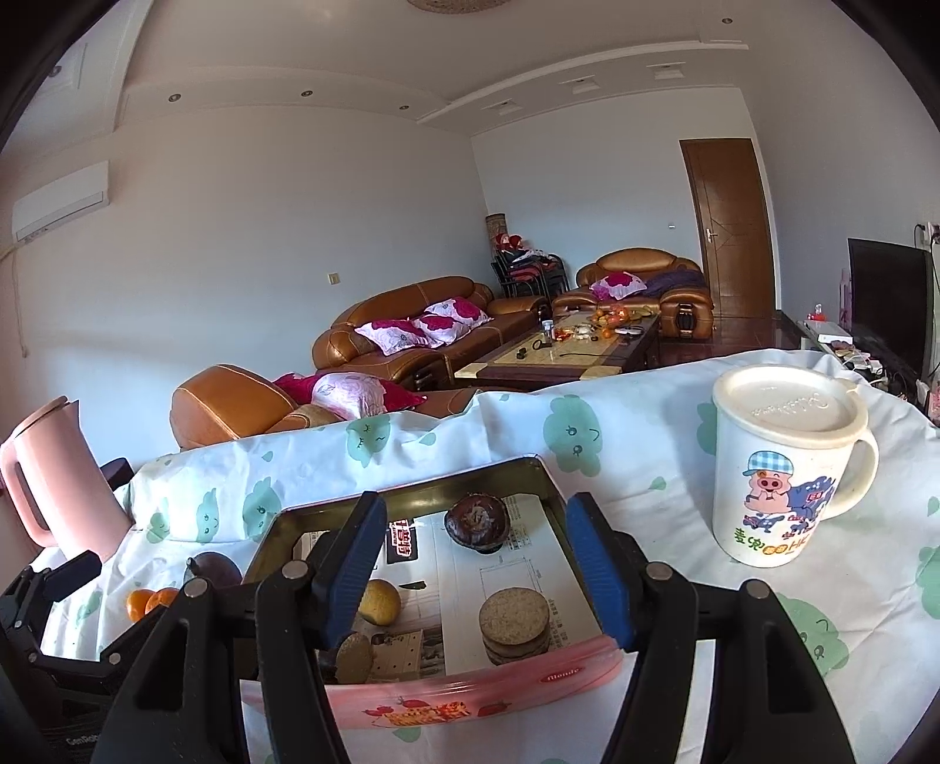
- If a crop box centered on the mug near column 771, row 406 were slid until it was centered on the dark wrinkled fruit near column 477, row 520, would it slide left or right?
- left
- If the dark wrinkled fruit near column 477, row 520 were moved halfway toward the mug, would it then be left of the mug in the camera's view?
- yes
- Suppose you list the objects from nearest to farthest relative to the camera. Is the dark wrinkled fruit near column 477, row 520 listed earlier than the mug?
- no
